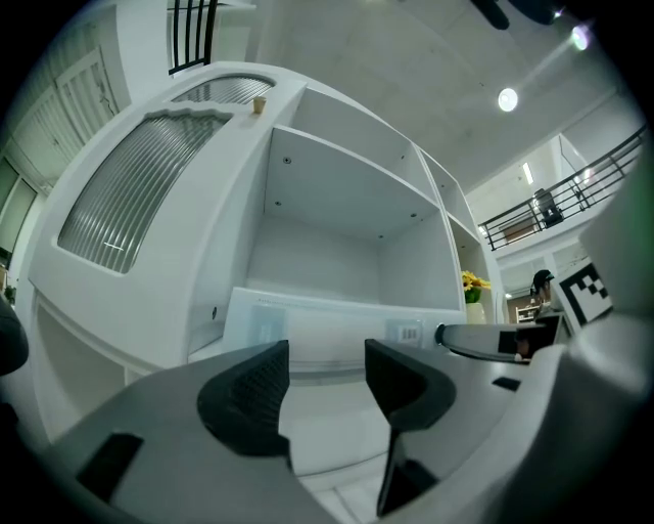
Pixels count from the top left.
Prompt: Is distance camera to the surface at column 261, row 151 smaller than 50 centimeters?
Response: yes

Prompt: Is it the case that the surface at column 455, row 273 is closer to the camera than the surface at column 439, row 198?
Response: yes

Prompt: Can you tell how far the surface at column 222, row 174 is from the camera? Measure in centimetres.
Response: Roughly 12.8 centimeters.

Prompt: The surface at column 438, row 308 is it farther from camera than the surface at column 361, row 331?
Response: yes

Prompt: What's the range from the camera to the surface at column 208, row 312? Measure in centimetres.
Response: About 13.1 centimeters.

